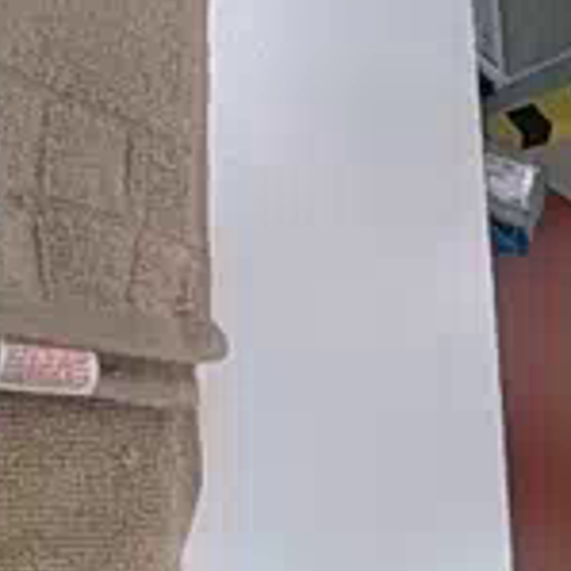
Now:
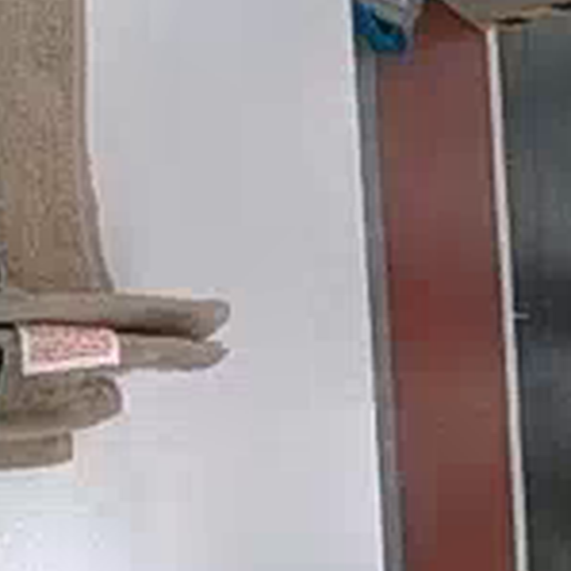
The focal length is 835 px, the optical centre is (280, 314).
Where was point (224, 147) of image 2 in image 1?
out of view
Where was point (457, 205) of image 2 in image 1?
out of view
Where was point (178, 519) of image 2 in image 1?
out of view
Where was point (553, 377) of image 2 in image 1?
out of view
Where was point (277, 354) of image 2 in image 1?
out of view
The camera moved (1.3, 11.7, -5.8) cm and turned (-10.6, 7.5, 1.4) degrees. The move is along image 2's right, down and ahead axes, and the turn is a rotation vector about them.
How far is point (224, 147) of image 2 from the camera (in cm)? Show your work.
Match in image 1: out of view, so can't triangulate
Estimated depth ≈ 38.4 cm
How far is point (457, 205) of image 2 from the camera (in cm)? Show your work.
Match in image 1: out of view, so can't triangulate
Estimated depth ≈ 268.2 cm
